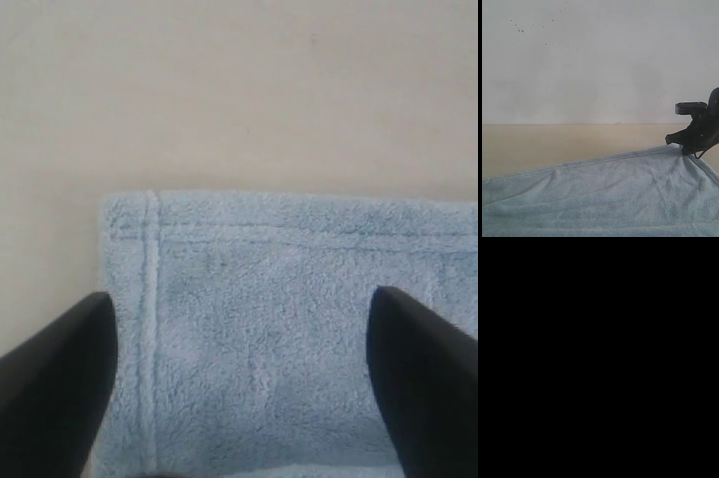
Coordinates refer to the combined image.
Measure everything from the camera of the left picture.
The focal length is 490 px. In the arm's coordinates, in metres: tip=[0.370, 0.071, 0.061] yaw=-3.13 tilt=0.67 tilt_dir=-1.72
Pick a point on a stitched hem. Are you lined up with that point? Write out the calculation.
Stitched hem: at (150, 300)
Where the gripper would land if lowered straight down: (221, 356)
Gap right in the picture ≈ -0.029 m
Gap up in the picture ≈ 0.021 m
Picture right, in the arm's axes = (cos(yaw), sin(yaw)) = (cos(-3.13), sin(-3.13)) = (-1.000, -0.012)
Picture up, in the arm's axes = (-sin(yaw), cos(yaw)) = (0.012, -1.000)
Move = gap right × picture right + gap up × picture up = -0.029 × (-1.000, -0.012) + 0.021 × (0.012, -1.000) = (0.029, -0.021) m
New position = tip + move = (0.370, 0.071) + (0.029, -0.021) = (0.399, 0.050) m
Distance to move = √(0.029² + (-0.021)²) = 0.036 m
Lined up (within 0.02 m)? 0.036 ≥ 0.02, so no
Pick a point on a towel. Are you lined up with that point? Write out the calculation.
Towel: at (275, 319)
Where the gripper would land if lowered straight down: (221, 356)
Gap right in the picture ≈ 0.022 m
Gap up in the picture ≈ 0.015 m
Picture right, in the arm's axes = (cos(yaw), sin(yaw)) = (cos(-3.13), sin(-3.13)) = (-1.000, -0.012)
Picture up, in the arm's axes = (-sin(yaw), cos(yaw)) = (0.012, -1.000)
Move = gap right × picture right + gap up × picture up = 0.022 × (-1.000, -0.012) + 0.015 × (0.012, -1.000) = (-0.022, -0.015) m
New position = tip + move = (0.370, 0.071) + (-0.022, -0.015) = (0.348, 0.056) m
Distance to move = √((-0.022)² + (-0.015)²) = 0.027 m
Lined up (within 0.02 m)? 0.027 ≥ 0.02, so no
